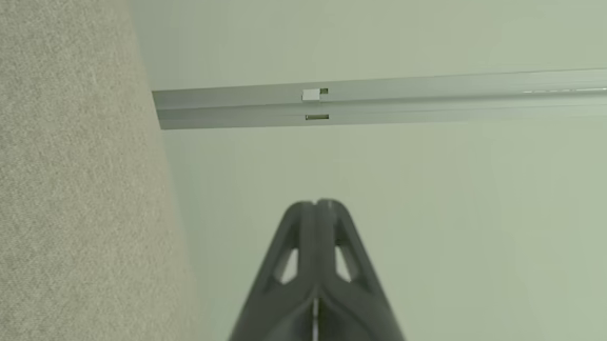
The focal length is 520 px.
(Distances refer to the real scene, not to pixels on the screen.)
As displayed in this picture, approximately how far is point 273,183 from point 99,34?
52.5cm

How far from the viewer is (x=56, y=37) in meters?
0.26

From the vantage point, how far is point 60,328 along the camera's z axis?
252 mm

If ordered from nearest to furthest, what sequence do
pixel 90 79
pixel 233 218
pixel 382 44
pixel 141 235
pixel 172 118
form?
pixel 90 79 → pixel 141 235 → pixel 382 44 → pixel 172 118 → pixel 233 218

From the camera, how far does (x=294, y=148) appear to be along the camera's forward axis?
796 mm

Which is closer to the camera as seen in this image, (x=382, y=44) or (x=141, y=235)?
(x=141, y=235)

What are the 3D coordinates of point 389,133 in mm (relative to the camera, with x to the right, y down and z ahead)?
(131, -57, 777)

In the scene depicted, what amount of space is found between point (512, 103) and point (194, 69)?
45.7 cm

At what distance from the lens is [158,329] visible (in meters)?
0.39

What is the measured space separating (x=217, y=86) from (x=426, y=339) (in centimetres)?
63.7

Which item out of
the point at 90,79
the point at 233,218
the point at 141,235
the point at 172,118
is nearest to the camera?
the point at 90,79

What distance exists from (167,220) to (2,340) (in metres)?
0.22

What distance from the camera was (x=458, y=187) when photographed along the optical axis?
82.2 cm

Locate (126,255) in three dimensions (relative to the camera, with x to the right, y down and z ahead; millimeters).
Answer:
(-115, 55, 335)

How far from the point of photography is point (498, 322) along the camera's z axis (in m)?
0.97

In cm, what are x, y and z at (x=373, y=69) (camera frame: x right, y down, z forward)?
(9.9, -14.1, 72.2)

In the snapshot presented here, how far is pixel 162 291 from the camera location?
15.84 inches

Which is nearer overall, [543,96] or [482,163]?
[543,96]

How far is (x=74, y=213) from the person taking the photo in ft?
0.89

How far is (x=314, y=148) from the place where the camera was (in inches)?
31.28

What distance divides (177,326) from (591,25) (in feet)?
2.10

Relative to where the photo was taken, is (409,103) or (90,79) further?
(409,103)

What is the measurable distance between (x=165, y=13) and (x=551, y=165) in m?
0.61
